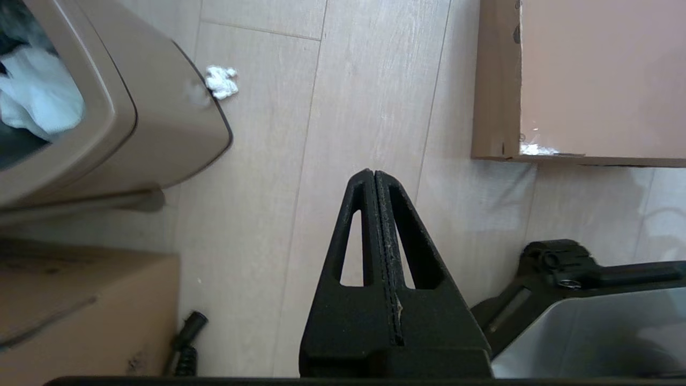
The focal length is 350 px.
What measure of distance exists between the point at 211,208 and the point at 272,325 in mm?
239

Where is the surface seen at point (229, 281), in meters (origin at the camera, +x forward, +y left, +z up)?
(0.632, 0.203, -0.156)

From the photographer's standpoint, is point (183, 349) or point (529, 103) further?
point (183, 349)

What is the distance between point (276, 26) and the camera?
0.580 meters

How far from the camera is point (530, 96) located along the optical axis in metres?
0.436

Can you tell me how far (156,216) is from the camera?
0.618 m

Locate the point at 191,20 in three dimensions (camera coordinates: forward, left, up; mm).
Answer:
(578, 249, 291)

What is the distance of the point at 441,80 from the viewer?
22.13 inches

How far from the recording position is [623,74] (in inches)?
17.00

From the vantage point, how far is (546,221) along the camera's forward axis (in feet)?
1.934

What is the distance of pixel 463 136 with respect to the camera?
569 millimetres

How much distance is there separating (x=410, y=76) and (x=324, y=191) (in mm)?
236

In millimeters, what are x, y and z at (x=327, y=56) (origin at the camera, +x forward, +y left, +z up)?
(577, 22, 231)

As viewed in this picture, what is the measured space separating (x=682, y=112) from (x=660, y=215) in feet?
0.838

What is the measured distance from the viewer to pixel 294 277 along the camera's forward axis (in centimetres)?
62.2

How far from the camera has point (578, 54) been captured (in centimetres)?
45.6

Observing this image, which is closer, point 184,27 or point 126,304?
point 126,304

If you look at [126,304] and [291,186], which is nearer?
[126,304]

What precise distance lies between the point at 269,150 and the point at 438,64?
314 millimetres

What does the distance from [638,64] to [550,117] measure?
4.61 inches

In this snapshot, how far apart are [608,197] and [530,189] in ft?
0.458
